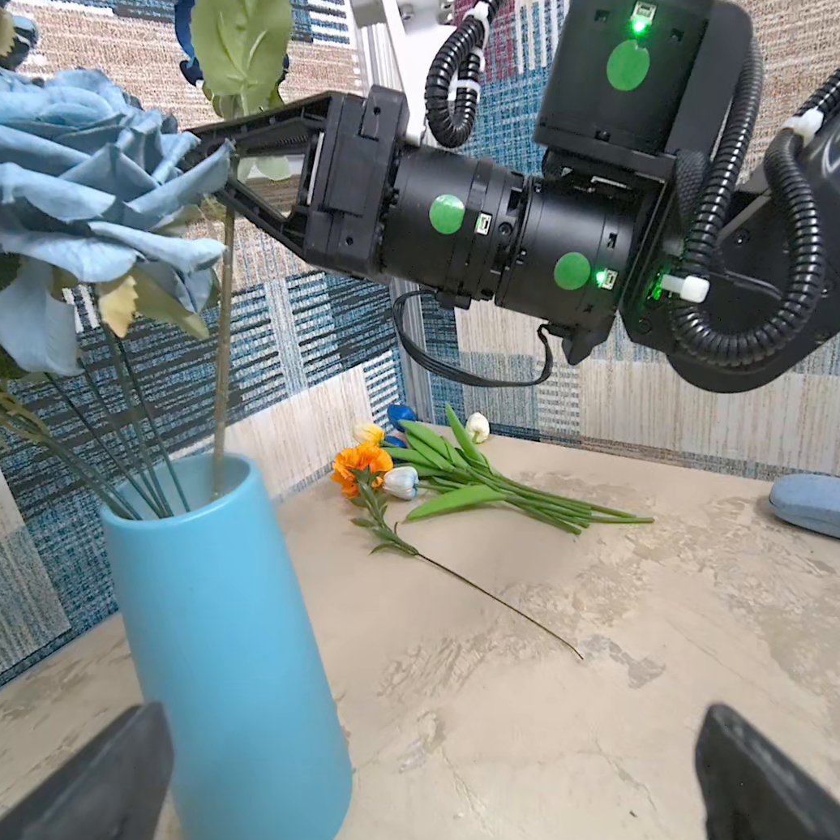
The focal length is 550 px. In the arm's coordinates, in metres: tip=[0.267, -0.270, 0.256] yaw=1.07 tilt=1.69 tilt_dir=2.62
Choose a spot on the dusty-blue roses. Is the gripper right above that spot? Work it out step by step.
Dusty-blue roses: pixel (51, 173)
Going straight down, the gripper lands: below the image
Offset right in the image ≈ -0.093 m
Offset up in the image ≈ 0.104 m
Image right, in the arm's axes = (cos(yaw), sin(yaw)) = (cos(1.07), sin(1.07)) = (0.480, 0.877)
Image up, in the arm's axes = (-sin(yaw), cos(yaw)) = (-0.877, 0.480)
Move = offset right × image right + offset up × image up = -0.093 × (0.480, 0.877) + 0.104 × (-0.877, 0.480) = (-0.136, -0.032) m
New position = tip + move = (0.267, -0.270) + (-0.136, -0.032) = (0.131, -0.302) m
Distance to move = √((-0.136)² + (-0.032)²) = 0.140 m
Lined up (within 0.02 m)? 0.140 ≥ 0.02, so no
